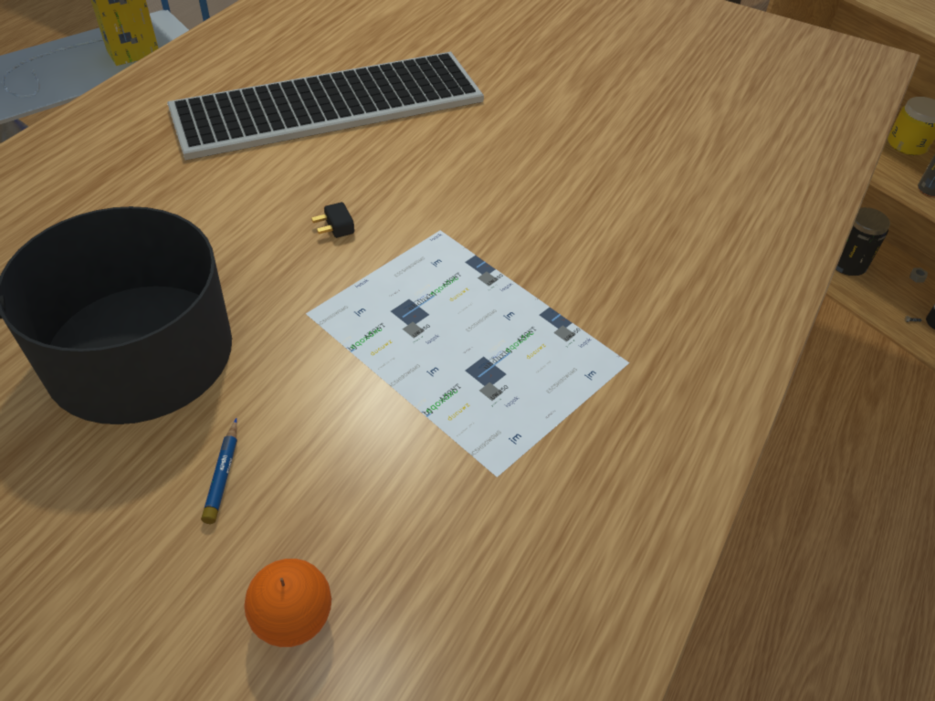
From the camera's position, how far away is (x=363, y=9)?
1.386m

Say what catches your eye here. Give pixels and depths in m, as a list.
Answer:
- marker (220, 476): 0.766 m
- keyboard (320, 104): 1.167 m

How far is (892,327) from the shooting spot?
5.995 ft

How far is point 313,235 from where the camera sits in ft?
3.309

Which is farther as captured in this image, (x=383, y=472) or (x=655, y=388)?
(x=655, y=388)

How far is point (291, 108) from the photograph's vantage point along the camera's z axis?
1.162 m

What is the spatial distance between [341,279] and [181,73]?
518mm

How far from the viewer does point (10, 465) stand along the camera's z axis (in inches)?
30.66

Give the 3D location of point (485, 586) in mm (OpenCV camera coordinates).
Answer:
(16, 207, 718)

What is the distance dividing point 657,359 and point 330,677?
0.472 m

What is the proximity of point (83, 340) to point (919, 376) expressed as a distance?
1627 mm

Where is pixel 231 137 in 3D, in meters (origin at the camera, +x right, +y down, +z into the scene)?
(-0.319, -0.288, 1.107)

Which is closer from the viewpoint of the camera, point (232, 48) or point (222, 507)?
point (222, 507)

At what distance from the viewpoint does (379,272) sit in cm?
97.1

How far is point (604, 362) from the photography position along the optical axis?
2.927 feet

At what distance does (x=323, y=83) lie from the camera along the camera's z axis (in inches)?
47.31

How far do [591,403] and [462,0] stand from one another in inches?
34.75
